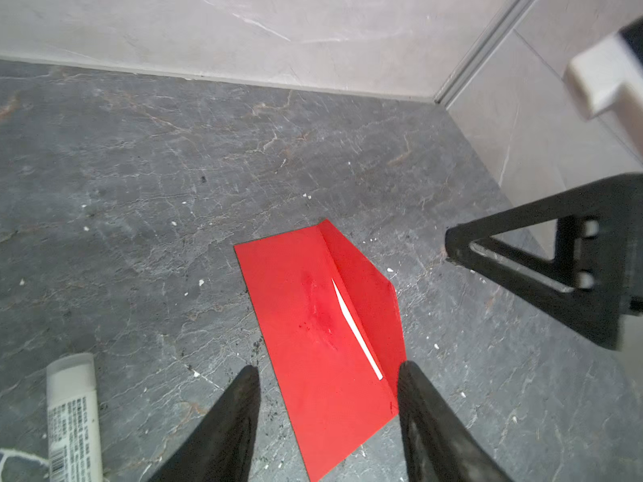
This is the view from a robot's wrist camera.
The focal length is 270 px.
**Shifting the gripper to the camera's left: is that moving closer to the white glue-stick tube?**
yes

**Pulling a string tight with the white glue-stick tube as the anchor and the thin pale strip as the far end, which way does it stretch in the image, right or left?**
right

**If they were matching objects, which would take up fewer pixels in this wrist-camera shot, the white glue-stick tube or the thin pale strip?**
the thin pale strip

